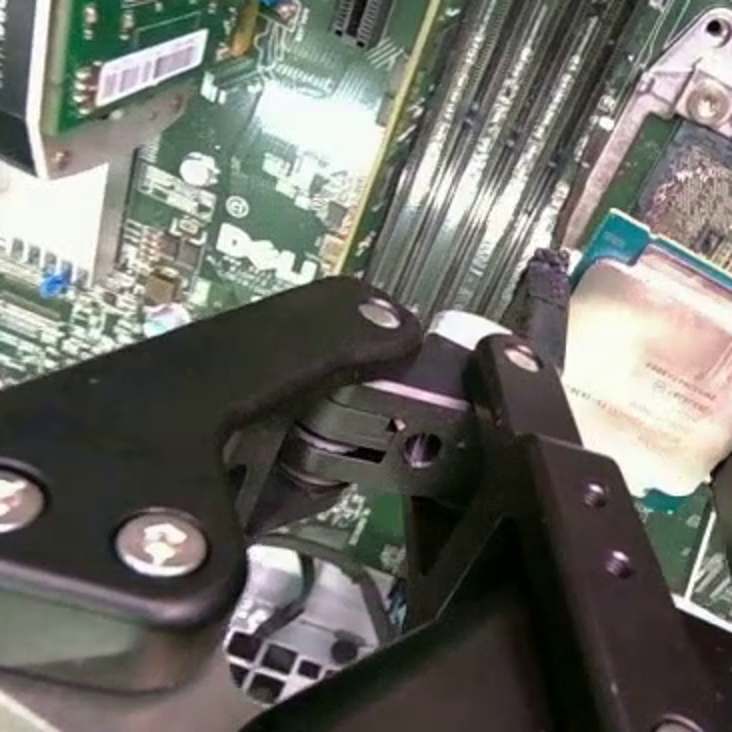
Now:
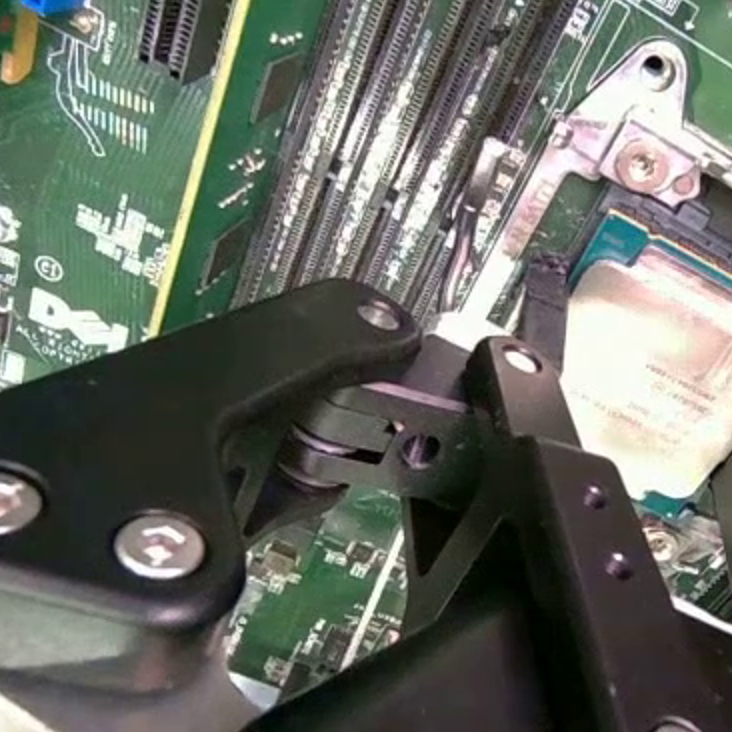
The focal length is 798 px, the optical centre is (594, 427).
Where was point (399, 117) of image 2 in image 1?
[520, 73]
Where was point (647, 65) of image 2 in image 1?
[709, 27]
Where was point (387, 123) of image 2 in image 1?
[512, 78]
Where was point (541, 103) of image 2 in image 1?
[629, 59]
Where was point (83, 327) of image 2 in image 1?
[259, 254]
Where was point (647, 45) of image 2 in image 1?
[709, 11]
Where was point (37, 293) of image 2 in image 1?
[225, 227]
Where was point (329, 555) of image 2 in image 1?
hidden
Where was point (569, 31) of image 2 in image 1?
[652, 3]
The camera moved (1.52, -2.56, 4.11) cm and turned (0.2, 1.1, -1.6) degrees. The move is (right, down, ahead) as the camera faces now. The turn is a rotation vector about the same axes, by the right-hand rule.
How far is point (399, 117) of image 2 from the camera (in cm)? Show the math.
Match in image 1: (520, 73)
Lens distortion: small
With the camera's turn undone = (520, 73) rotated by (-0.2, -1.1, 1.6) degrees = (515, 74)
Shift in x = 515 − 399 = 116 px
Pixels from centre = 515 − 594 = -79 px
Depth = (focal length × move right − pixels from centre × move ahead) / shift = (798 × 1.52 − (-79) × 4.11) / 116 = (1212.96 − (-324.69)) / 116 = 1537.65 / 116 = 13.3 cm
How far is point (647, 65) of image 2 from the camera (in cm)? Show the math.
Match in image 1: (709, 27)
Lens distortion: small
With the camera's turn undone = (709, 27) rotated by (-0.2, -1.1, 1.6) degrees = (704, 35)
Shift in x = 704 − 647 = 57 px
Pixels from centre = 704 − 594 = 110 px
Depth = (focal length × move right − pixels from centre × move ahead) / shift = (798 × 1.52 − 110 × 4.11) / 57 = (1212.96 − 452.1) / 57 = 760.86 / 57 = 13.3 cm
